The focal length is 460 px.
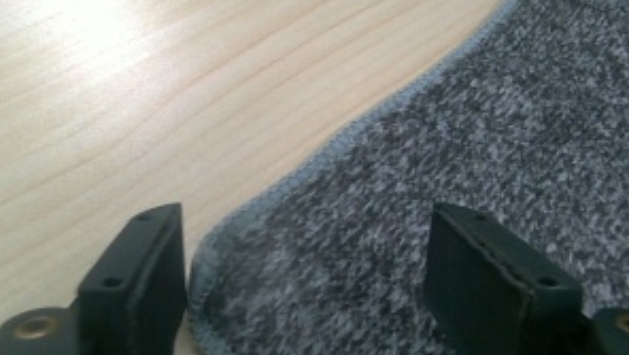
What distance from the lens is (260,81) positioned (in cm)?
16.1

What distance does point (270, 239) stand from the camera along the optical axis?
0.340 feet

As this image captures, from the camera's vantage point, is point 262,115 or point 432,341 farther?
point 262,115

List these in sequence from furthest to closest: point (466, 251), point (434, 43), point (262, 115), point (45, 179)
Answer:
point (434, 43), point (262, 115), point (45, 179), point (466, 251)

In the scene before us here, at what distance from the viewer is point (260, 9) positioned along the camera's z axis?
7.29 inches

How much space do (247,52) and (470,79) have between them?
0.081 meters

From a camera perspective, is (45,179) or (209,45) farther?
(209,45)

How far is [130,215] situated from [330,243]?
2.26 inches

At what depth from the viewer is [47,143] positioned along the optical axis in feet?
0.436

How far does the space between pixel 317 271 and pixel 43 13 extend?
0.148 m

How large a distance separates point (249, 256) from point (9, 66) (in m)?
0.117

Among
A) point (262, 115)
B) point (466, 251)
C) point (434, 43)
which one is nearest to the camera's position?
point (466, 251)

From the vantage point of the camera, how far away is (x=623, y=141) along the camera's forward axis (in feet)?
0.525

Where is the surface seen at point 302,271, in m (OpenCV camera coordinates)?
(-0.003, 0.020, 0.099)

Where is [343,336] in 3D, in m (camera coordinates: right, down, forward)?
(0.006, 0.032, 0.092)

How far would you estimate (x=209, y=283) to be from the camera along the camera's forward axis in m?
0.094

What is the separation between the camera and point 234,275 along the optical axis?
9.6cm

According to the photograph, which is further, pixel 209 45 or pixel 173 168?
pixel 209 45

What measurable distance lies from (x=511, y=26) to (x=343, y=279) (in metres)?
0.146

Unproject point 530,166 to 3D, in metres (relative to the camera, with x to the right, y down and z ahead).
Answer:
(0.062, -0.003, 0.141)

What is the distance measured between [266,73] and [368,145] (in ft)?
0.162

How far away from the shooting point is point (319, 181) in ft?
0.400

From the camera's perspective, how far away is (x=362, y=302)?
9.7cm
